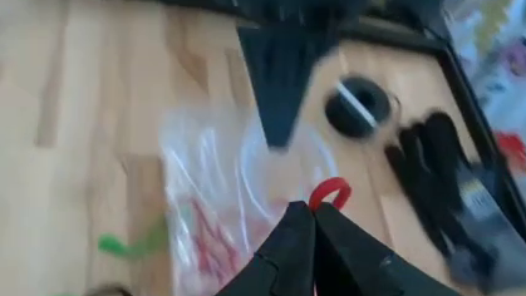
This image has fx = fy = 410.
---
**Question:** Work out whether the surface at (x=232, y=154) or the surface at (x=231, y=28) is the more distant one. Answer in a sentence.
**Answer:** For the surface at (x=232, y=154) versus the surface at (x=231, y=28), the deeper object is the surface at (x=231, y=28).

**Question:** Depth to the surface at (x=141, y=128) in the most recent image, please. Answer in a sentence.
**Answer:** Looking through the camera, the surface at (x=141, y=128) in the most recent image is about 36.9 centimetres away.

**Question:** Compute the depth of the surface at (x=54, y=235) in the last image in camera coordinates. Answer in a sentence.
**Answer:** Looking through the camera, the surface at (x=54, y=235) in the last image is about 30.0 centimetres away.

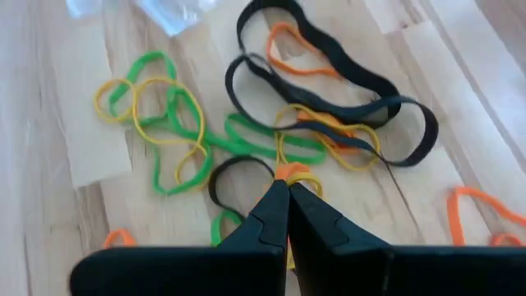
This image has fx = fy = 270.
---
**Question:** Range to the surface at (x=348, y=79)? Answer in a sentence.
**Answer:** The distance between the camera and the surface at (x=348, y=79) comes out to 20.6 centimetres.

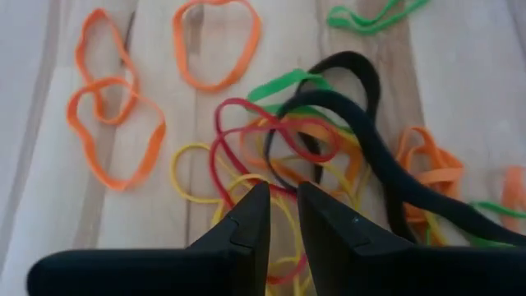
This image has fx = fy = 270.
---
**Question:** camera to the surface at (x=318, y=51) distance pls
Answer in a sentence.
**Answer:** The z-distance from the camera to the surface at (x=318, y=51) is 16.6 centimetres.

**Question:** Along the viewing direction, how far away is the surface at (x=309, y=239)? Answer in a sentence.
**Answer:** Seen from the camera, the surface at (x=309, y=239) lies at a depth of 9.2 centimetres.

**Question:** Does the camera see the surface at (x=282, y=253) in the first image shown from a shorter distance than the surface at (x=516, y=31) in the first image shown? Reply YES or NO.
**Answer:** YES

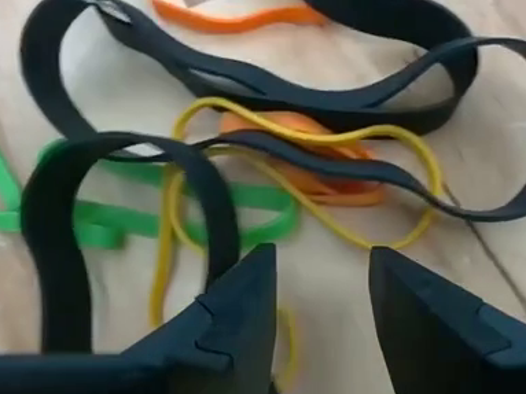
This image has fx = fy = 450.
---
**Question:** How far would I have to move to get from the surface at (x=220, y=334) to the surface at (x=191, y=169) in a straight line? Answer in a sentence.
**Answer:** The 3D distance between the surface at (x=220, y=334) and the surface at (x=191, y=169) comes to 6.2 centimetres.

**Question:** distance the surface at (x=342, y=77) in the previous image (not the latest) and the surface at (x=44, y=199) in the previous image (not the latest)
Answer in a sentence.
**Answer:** The real-world distance between the surface at (x=342, y=77) in the previous image (not the latest) and the surface at (x=44, y=199) in the previous image (not the latest) is approximately 17.9 centimetres.

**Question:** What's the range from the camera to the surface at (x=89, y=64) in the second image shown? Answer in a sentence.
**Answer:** From the look of it, the surface at (x=89, y=64) in the second image shown is 21.7 centimetres from the camera.

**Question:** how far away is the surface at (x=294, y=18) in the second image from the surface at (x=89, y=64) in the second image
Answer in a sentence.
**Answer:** The surface at (x=89, y=64) in the second image and the surface at (x=294, y=18) in the second image sit about 17.4 centimetres from each other.

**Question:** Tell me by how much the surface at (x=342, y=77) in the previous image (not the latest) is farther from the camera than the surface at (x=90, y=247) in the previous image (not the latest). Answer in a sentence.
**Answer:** Subtracting the depth of the surface at (x=90, y=247) in the previous image (not the latest) from that of the surface at (x=342, y=77) in the previous image (not the latest) gives 2.8 centimetres.

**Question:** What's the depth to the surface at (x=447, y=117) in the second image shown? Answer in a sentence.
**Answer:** The surface at (x=447, y=117) in the second image shown lies at roughly 20.1 centimetres from the camera.

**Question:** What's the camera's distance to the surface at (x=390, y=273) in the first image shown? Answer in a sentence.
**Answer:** Measured from the camera, the surface at (x=390, y=273) in the first image shown is 6.6 centimetres away.

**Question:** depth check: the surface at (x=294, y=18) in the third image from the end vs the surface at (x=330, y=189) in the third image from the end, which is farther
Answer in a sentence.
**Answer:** Of the two, the surface at (x=294, y=18) in the third image from the end and the surface at (x=330, y=189) in the third image from the end, the farther is the surface at (x=294, y=18) in the third image from the end.

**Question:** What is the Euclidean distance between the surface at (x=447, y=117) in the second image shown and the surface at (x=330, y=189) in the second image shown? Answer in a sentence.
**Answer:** The 3D distance between the surface at (x=447, y=117) in the second image shown and the surface at (x=330, y=189) in the second image shown comes to 10.7 centimetres.

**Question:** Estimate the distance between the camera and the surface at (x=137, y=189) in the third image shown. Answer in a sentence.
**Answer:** The range from the camera to the surface at (x=137, y=189) in the third image shown is 14.1 centimetres.

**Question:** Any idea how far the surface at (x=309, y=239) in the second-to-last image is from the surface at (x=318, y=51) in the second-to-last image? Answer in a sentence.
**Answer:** The actual distance between the surface at (x=309, y=239) in the second-to-last image and the surface at (x=318, y=51) in the second-to-last image is close to 11.9 centimetres.

